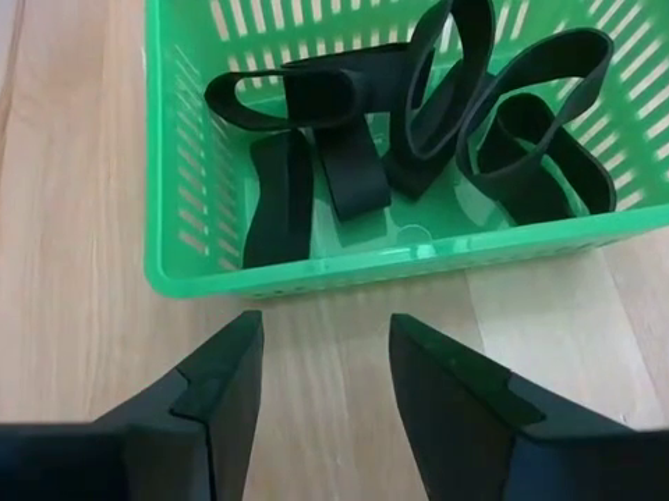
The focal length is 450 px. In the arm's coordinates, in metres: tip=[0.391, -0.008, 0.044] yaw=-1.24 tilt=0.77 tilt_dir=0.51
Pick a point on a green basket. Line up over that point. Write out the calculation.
Green basket: pixel (655, 127)
Going straight down, the gripper lands at: (345, 361)
Offset right in the image ≈ 0.095 m
Offset up in the image ≈ 0.057 m
Image right, in the arm's axes = (cos(yaw), sin(yaw)) = (cos(-1.24), sin(-1.24)) = (0.325, -0.946)
Image up, in the arm's axes = (-sin(yaw), cos(yaw)) = (0.946, 0.325)
Move = offset right × image right + offset up × image up = 0.095 × (0.325, -0.946) + 0.057 × (0.946, 0.325) = (0.085, -0.071) m
Target = tip + move = (0.391, -0.008) + (0.085, -0.071) = (0.476, -0.079) m
Distance to move = √(0.085² + (-0.071)²) = 0.111 m
Lined up before the move (within 0.02 m)? 0.111 ≥ 0.02, so no
